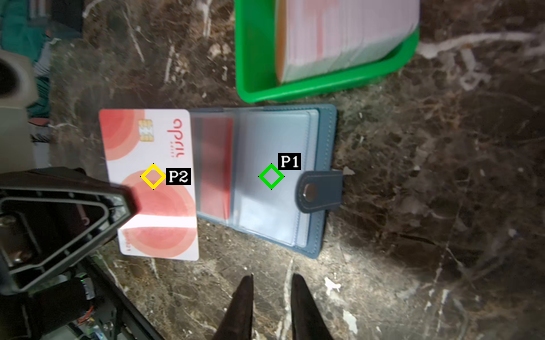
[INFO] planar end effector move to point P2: 6.3 cm left, then 4.1 cm up.
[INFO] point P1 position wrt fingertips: 0.0 cm right, then 1.8 cm up, then 7.5 cm forward.
